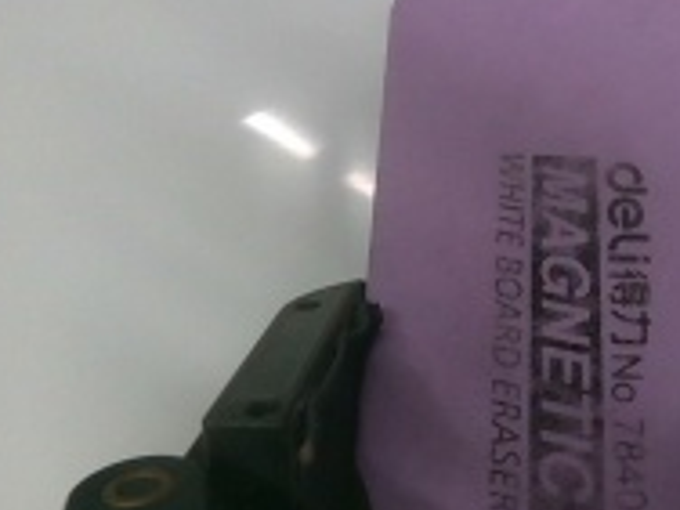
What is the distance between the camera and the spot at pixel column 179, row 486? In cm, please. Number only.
6.7
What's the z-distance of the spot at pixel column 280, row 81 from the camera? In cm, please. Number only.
15.0
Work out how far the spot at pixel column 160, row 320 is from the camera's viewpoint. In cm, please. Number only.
13.4
